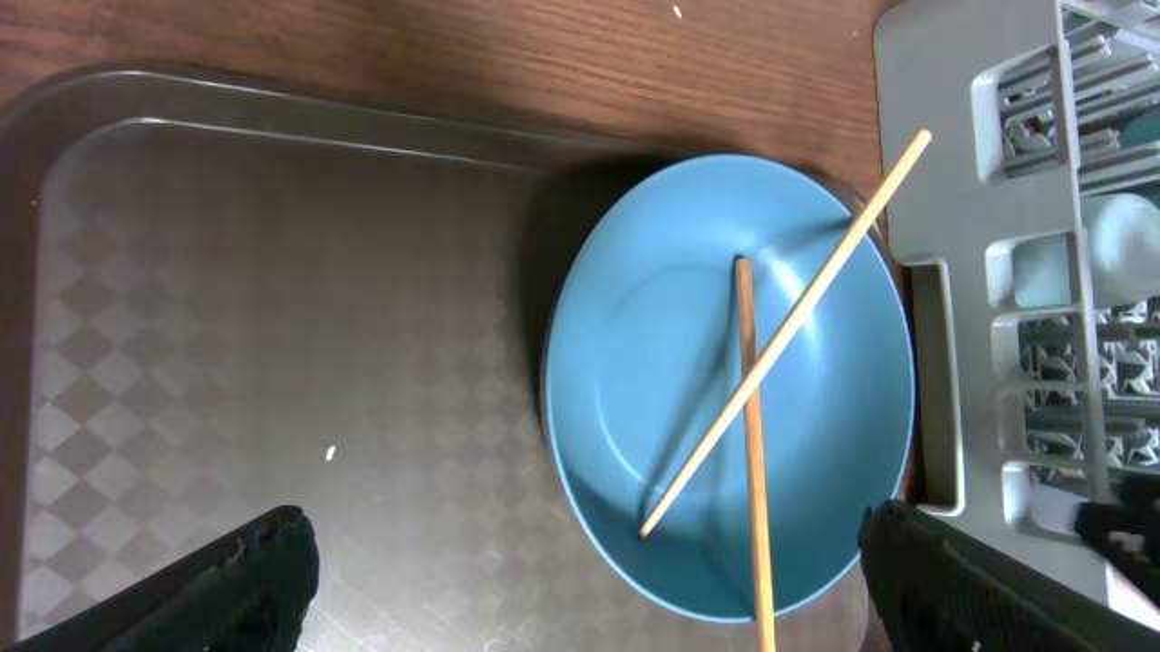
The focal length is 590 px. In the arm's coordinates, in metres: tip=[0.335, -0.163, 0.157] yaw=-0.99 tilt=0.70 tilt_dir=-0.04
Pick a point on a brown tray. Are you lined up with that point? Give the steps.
Brown tray: pixel (287, 254)
Where the gripper would land if it went straight down: (405, 440)
Gap right in the image ~ -0.049 m
Gap up in the image ~ 0.074 m
Image right, in the arm's axes = (cos(yaw), sin(yaw)) = (cos(-0.99), sin(-0.99)) = (0.549, -0.836)
Image up, in the arm's axes = (-sin(yaw), cos(yaw)) = (0.836, 0.549)
Move = gap right * image right + gap up * image up = -0.049 * (0.549, -0.836) + 0.074 * (0.836, 0.549) = (0.035, 0.082) m
Goal = tip + move = (0.335, -0.163) + (0.035, 0.082) = (0.370, -0.081) m
Length of the move = sqrt(0.035**2 + 0.082**2) = 0.089 m
Lined up (within 0.02 m)? 0.089 >= 0.02, so no
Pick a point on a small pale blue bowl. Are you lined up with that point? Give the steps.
Small pale blue bowl: pixel (642, 359)
Where the gripper would land if it went straight down: (405, 440)
Gap right in the image ~ 0.109 m
Gap up in the image ~ 0.037 m
Image right, in the arm's axes = (cos(yaw), sin(yaw)) = (cos(-0.99), sin(-0.99)) = (0.549, -0.836)
Image up, in the arm's axes = (-sin(yaw), cos(yaw)) = (0.836, 0.549)
Move = gap right * image right + gap up * image up = 0.109 * (0.549, -0.836) + 0.037 * (0.836, 0.549) = (0.091, -0.071) m
Goal = tip + move = (0.335, -0.163) + (0.091, -0.071) = (0.426, -0.234) m
Length of the move = sqrt(0.091**2 + (-0.071)**2) = 0.115 m
Lined up (within 0.02 m)? 0.115 >= 0.02, so no
